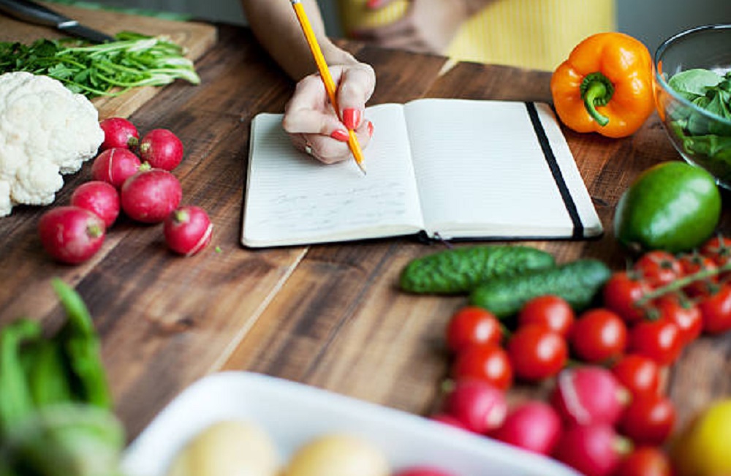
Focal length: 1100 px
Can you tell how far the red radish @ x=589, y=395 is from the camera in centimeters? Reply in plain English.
Seen from the camera, the red radish @ x=589, y=395 lies at a depth of 63.3 centimetres.

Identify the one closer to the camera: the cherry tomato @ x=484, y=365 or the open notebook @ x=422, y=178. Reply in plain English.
Of the cherry tomato @ x=484, y=365 and the open notebook @ x=422, y=178, nearest the camera position is the cherry tomato.

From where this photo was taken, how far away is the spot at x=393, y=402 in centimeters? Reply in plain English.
From the lens, the spot at x=393, y=402 is about 67.2 centimetres away.

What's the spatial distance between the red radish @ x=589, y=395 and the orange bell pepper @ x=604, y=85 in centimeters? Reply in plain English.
The real-world distance between the red radish @ x=589, y=395 and the orange bell pepper @ x=604, y=85 is approximately 34.0 centimetres.

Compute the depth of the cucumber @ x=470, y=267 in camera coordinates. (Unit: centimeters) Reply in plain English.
Looking through the camera, the cucumber @ x=470, y=267 is about 73.7 centimetres away.

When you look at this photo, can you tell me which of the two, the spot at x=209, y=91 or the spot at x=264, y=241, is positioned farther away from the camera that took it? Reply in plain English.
In this photo, of the spot at x=209, y=91 and the spot at x=264, y=241, the more distant one is the spot at x=209, y=91.

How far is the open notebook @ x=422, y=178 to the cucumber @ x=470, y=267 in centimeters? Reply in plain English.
The straight-line distance between the open notebook @ x=422, y=178 and the cucumber @ x=470, y=267 is 12.6 centimetres.

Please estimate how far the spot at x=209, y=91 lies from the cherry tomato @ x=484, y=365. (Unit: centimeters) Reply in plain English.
The distance separating the spot at x=209, y=91 and the cherry tomato @ x=484, y=365 is roughly 45.7 centimetres.

